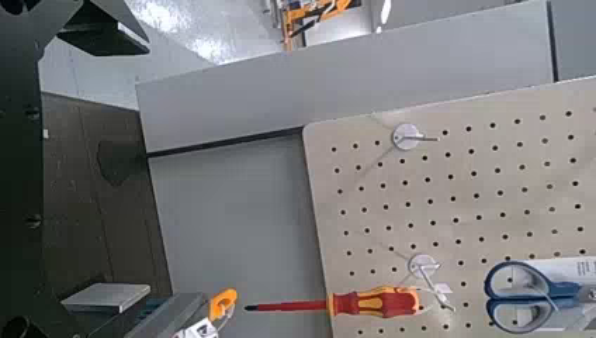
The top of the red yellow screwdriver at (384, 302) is 12 cm above the work surface.
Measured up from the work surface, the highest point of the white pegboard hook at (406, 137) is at 3 cm.
